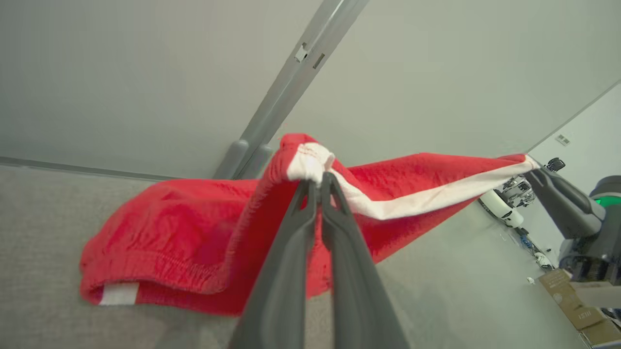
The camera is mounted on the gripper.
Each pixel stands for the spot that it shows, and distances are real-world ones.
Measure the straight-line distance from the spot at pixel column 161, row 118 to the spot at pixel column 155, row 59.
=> Looks like 122 millimetres.
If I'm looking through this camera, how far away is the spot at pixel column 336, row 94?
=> It's about 582 millimetres away.
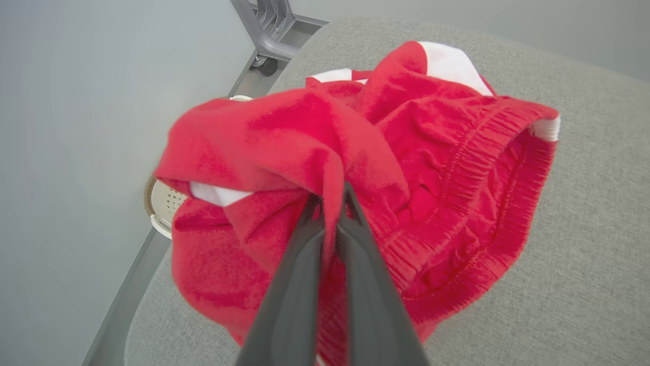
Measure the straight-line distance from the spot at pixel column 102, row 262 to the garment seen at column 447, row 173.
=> Looks like 660 millimetres.
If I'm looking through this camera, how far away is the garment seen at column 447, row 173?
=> It's about 126 millimetres away.
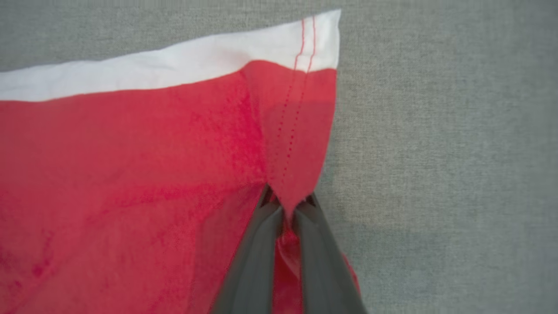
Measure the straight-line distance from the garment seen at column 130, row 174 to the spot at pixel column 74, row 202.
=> Looks like 36 millimetres.
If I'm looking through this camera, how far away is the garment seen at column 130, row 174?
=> It's about 125 millimetres away.
